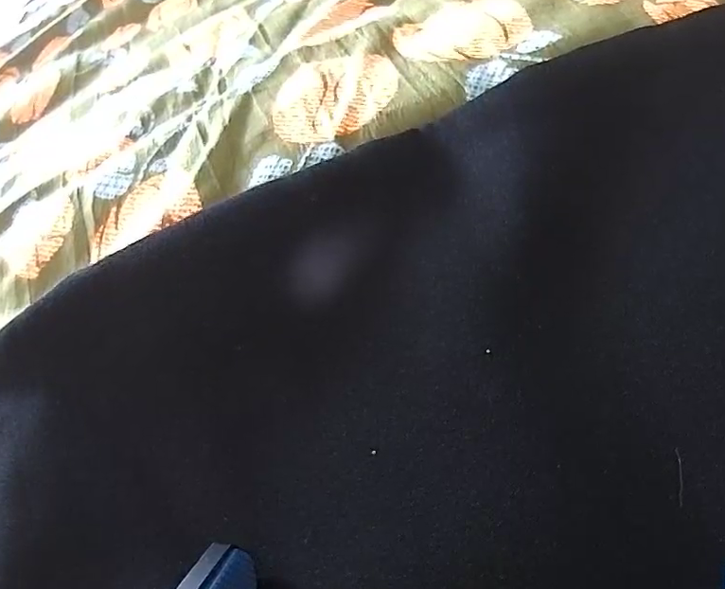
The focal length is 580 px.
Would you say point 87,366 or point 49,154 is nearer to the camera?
point 87,366

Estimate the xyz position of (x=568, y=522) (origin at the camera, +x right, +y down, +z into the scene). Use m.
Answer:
(0.036, 0.041, 0.095)

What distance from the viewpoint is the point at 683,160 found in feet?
0.413

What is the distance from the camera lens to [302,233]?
147 millimetres

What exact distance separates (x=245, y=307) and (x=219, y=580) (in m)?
0.065

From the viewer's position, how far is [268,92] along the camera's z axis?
19.8 cm

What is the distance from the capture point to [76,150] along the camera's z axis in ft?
0.795

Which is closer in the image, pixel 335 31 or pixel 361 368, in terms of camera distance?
pixel 361 368

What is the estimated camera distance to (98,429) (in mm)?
130

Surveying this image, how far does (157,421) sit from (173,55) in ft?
0.728

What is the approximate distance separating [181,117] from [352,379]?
15.0 centimetres

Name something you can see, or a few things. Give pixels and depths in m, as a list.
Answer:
- black pants (495, 330): 0.116 m

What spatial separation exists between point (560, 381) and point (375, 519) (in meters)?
0.044

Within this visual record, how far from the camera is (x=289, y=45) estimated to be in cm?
24.0

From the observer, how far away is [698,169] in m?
0.123

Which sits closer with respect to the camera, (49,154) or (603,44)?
(603,44)

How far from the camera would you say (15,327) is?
15.0 cm

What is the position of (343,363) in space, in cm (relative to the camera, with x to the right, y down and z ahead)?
(-0.4, 1.4, 12.3)
